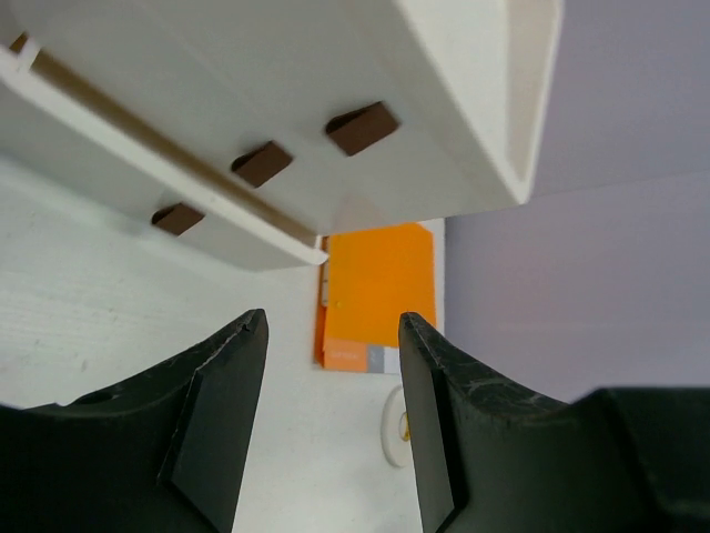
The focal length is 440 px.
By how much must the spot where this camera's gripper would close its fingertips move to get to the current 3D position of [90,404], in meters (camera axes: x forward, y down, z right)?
(-0.080, 0.005, -0.036)

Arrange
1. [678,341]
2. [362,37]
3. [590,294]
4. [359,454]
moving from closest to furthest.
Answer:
[362,37], [359,454], [678,341], [590,294]

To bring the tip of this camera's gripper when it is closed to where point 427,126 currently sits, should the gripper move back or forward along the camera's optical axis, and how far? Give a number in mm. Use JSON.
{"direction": "forward", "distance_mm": 56}

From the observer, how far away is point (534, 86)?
319mm

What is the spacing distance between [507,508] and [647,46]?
55.8 centimetres

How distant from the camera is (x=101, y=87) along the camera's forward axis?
22.5 centimetres

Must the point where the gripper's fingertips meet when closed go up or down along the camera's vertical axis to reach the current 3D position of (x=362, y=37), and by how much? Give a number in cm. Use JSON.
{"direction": "up", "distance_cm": 10.8}

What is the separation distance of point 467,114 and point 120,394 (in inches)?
7.20

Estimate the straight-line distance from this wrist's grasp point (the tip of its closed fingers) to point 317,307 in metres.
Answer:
0.352

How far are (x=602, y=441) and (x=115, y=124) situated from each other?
0.918ft

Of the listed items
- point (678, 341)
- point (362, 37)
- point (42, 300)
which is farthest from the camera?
point (678, 341)

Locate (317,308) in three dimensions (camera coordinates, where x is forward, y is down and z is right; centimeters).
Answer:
(49.9, 4.3, -3.3)

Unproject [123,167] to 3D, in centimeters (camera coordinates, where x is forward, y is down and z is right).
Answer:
(26.2, -6.3, -13.5)

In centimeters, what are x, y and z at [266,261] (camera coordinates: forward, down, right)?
(39.0, -0.8, -7.1)

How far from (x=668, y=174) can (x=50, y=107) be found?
82.4 centimetres

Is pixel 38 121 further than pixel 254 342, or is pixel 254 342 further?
pixel 38 121

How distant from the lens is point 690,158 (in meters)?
0.650

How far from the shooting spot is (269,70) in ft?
0.633

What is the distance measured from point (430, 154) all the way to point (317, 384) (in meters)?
0.332

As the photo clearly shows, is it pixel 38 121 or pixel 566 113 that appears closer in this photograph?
pixel 38 121

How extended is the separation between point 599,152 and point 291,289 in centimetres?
52.2

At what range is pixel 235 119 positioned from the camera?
0.742 feet

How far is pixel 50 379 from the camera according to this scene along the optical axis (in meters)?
0.275

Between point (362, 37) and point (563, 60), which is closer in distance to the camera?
point (362, 37)

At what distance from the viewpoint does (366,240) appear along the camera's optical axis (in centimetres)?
58.1

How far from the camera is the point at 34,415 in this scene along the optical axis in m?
0.042

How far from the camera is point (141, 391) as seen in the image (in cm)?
7.9
